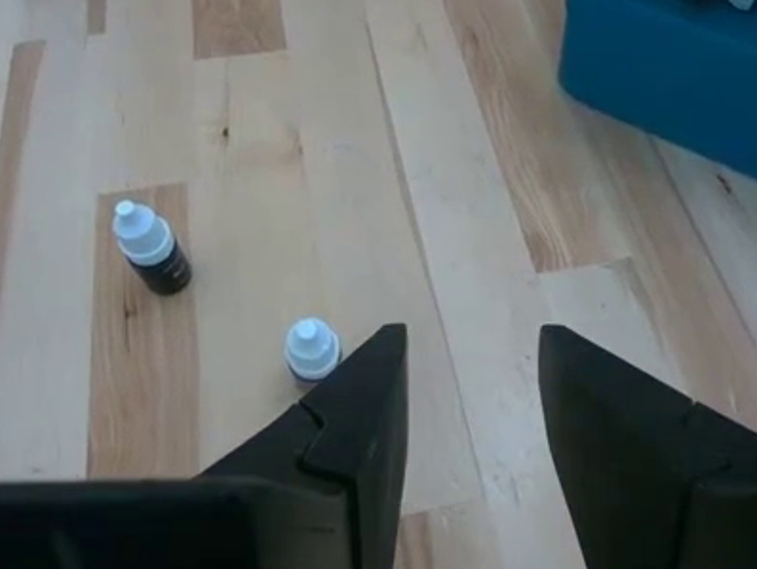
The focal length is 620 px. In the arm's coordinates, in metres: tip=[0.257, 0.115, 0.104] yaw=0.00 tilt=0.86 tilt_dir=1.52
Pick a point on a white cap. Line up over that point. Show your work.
White cap: pixel (312, 345)
Spot straight below the gripper: (422, 464)
Gap right in the picture ≈ -0.037 m
Gap up in the picture ≈ 0.029 m
Picture right, in the arm's axes = (cos(yaw), sin(yaw)) = (cos(0.00), sin(0.00)) = (1.000, 0.000)
Picture up, in the arm's axes = (-sin(yaw), cos(yaw)) = (0.000, 1.000)
Move = gap right * picture right + gap up * picture up = -0.037 * (1.000, 0.000) + 0.029 * (0.000, 1.000) = (-0.037, 0.029) m
New position = tip + move = (0.257, 0.115) + (-0.037, 0.029) = (0.220, 0.144) m
Distance to move = sqrt((-0.037)^2 + 0.029^2) = 0.047 m
Lined up before moving (within 0.02 m)? 0.047 >= 0.02, so no
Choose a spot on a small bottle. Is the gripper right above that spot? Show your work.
Small bottle: pixel (149, 244)
Spot straight below the gripper: (422, 464)
Gap right in the picture ≈ -0.098 m
Gap up in the picture ≈ 0.067 m
Picture right, in the arm's axes = (cos(yaw), sin(yaw)) = (cos(0.00), sin(0.00)) = (1.000, 0.000)
Picture up, in the arm's axes = (-sin(yaw), cos(yaw)) = (0.000, 1.000)
Move = gap right * picture right + gap up * picture up = -0.098 * (1.000, 0.000) + 0.067 * (0.000, 1.000) = (-0.098, 0.067) m
New position = tip + move = (0.257, 0.115) + (-0.098, 0.067) = (0.159, 0.182) m
Distance to move = sqrt((-0.098)^2 + 0.067^2) = 0.119 m
Lined up (within 0.02 m)? 0.119 >= 0.02, so no
